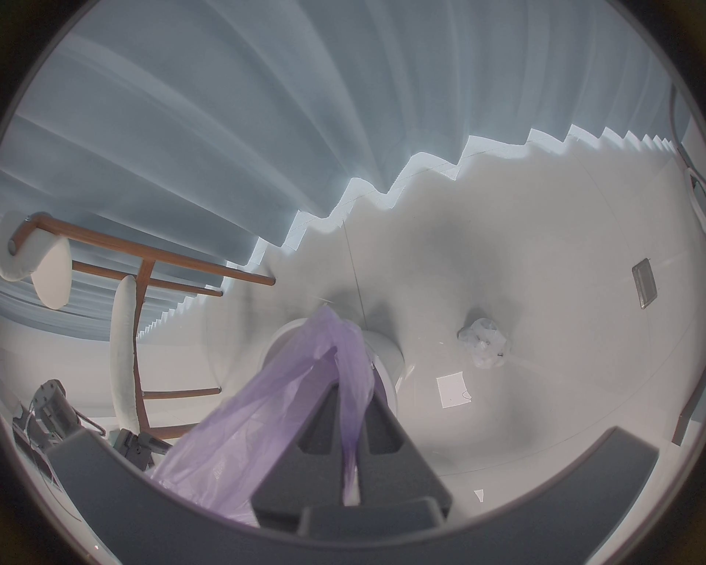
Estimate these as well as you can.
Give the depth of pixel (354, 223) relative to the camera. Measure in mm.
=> That's 551 millimetres.
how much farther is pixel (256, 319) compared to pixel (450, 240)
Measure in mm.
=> 209 millimetres more distance.
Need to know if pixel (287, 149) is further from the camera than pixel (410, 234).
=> no
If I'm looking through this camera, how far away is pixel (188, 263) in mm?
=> It's 374 millimetres away.
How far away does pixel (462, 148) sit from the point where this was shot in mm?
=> Around 387 millimetres.
